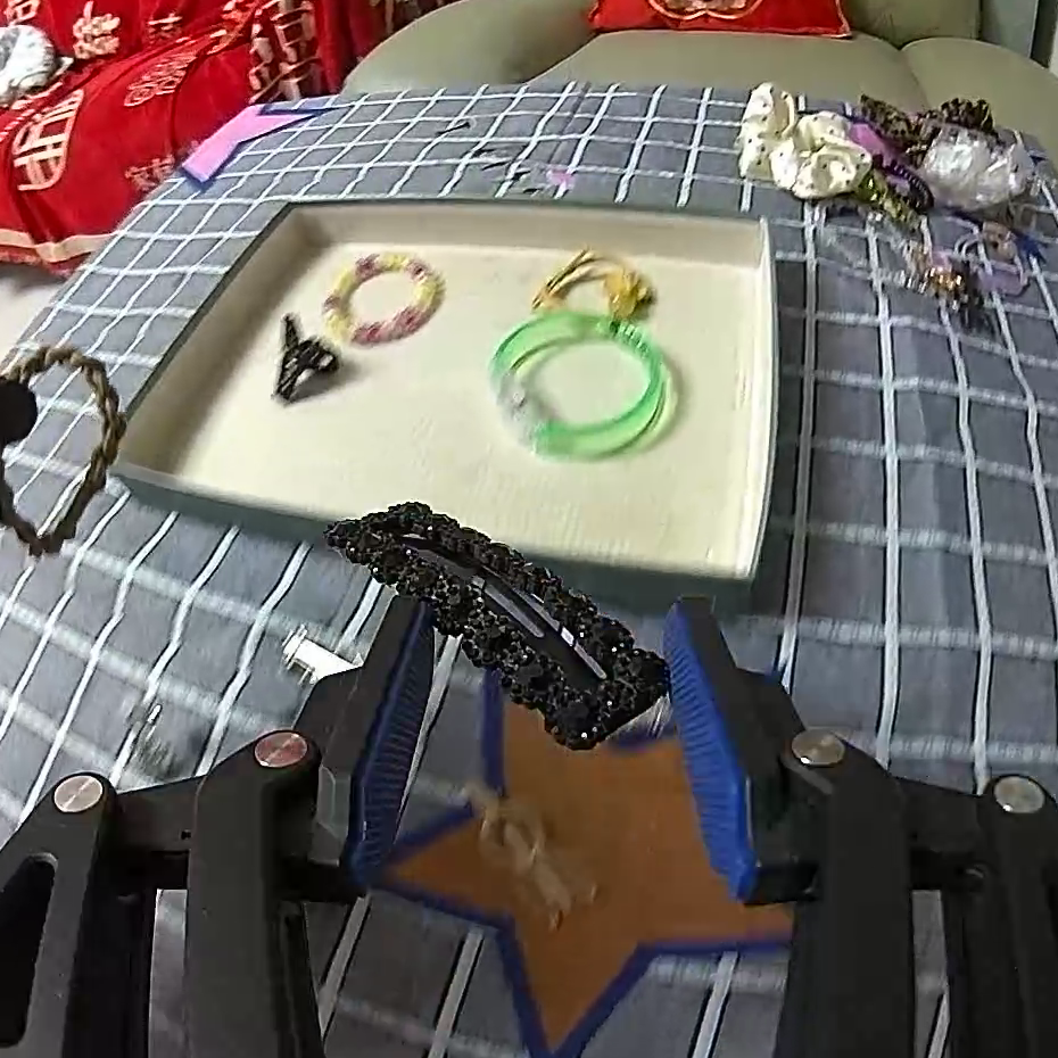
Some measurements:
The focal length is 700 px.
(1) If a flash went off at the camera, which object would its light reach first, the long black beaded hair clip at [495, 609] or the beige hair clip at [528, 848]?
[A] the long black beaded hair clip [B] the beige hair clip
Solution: A
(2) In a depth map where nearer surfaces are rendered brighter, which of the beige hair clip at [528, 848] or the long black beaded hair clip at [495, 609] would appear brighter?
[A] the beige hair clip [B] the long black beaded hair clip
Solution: B
